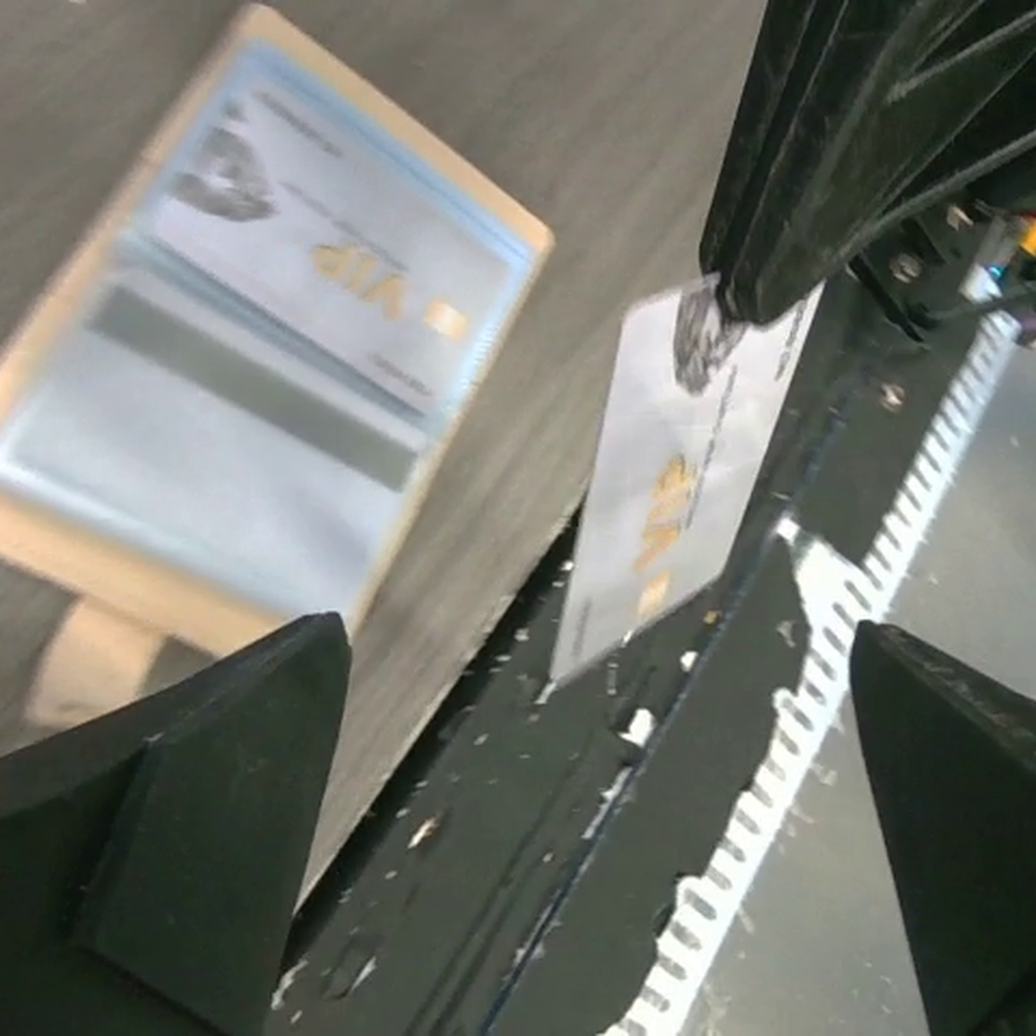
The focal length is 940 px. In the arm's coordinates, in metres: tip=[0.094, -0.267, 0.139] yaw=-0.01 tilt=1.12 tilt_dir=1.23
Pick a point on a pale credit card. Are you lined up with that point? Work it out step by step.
Pale credit card: at (704, 367)
Going straight down, the gripper lands at: (340, 644)
Error right in the image ≈ 0.013 m
Error up in the image ≈ 0.043 m
Image right, in the arm's axes = (cos(yaw), sin(yaw)) = (cos(-0.01), sin(-0.01)) = (1.000, -0.010)
Image up, in the arm's axes = (-sin(yaw), cos(yaw)) = (0.010, 1.000)
Move = error right * image right + error up * image up = 0.013 * (1.000, -0.010) + 0.043 * (0.010, 1.000) = (0.013, 0.043) m
New position = tip + move = (0.094, -0.267) + (0.013, 0.043) = (0.107, -0.224) m
Distance to move = sqrt(0.013^2 + 0.043^2) = 0.045 m
Lined up (within 0.02 m)? 0.045 >= 0.02, so no
